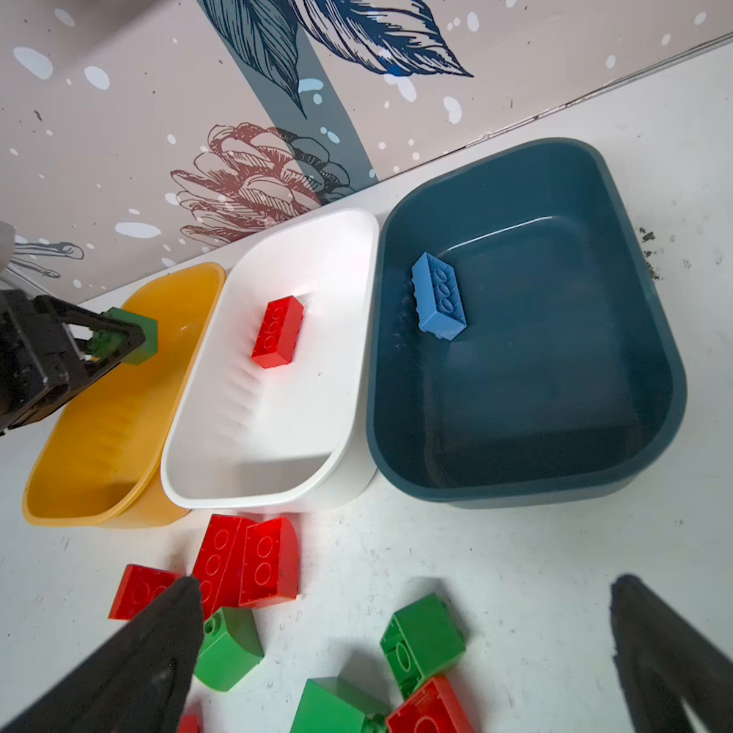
Horizontally in the image, the dark teal tub near (x=647, y=355) is, relative to the single red brick near (x=278, y=331), to the right.
Judged by distance to the camera, the single red brick near (x=278, y=331) versus the dark teal tub near (x=647, y=355) is farther.
